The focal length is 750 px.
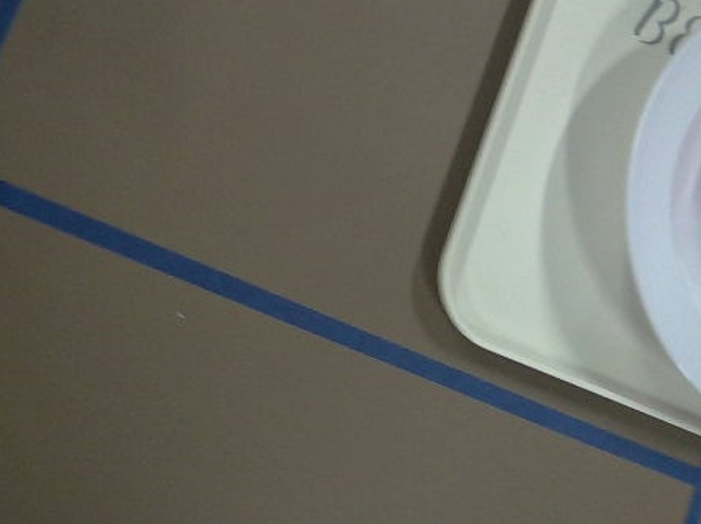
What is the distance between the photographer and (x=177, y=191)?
0.33 meters

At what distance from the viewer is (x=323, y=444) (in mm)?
345

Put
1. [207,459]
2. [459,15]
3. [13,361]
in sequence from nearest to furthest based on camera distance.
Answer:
[13,361], [207,459], [459,15]

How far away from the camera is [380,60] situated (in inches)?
13.93

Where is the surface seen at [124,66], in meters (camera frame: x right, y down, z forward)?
(-0.098, -0.085, 0.321)

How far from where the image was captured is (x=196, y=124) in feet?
1.08

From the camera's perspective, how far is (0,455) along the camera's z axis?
0.30 meters

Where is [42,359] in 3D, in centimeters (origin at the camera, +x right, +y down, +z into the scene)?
(-12.9, 4.1, 31.0)

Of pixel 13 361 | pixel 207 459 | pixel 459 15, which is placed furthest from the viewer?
pixel 459 15

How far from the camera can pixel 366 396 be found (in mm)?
351

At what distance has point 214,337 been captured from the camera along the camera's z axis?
1.087 ft

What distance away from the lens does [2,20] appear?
1.007 ft

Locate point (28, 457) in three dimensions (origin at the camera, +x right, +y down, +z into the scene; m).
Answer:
(-0.134, 0.082, 0.308)

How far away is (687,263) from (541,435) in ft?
0.40

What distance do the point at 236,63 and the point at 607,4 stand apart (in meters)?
0.20

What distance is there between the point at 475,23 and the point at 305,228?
133mm

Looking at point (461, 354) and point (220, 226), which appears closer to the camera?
point (220, 226)

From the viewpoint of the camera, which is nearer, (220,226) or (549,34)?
(220,226)

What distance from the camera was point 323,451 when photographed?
1.130 ft

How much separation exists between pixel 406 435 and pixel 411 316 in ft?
0.18

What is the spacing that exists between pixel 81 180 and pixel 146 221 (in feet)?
0.11

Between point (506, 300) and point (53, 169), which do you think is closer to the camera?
point (53, 169)

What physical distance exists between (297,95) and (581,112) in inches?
5.80
